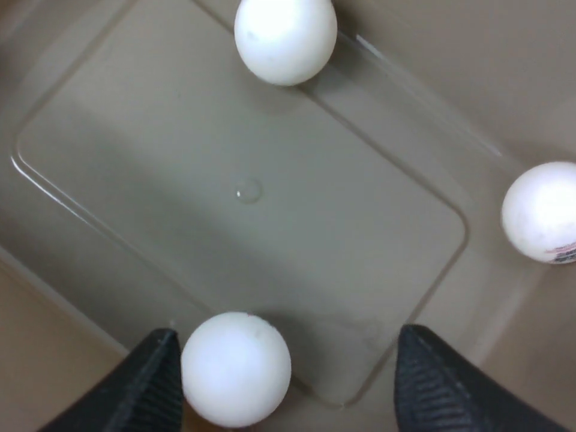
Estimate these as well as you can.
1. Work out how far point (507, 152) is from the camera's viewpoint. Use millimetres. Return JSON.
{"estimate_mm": 246}
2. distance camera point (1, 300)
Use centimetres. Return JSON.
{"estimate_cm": 18.4}
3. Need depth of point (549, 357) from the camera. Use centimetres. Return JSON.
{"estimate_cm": 20.9}
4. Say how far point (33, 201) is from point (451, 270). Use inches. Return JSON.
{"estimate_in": 6.9}
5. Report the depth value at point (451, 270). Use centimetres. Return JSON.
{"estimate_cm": 23.5}
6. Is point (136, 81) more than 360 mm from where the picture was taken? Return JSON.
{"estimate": false}
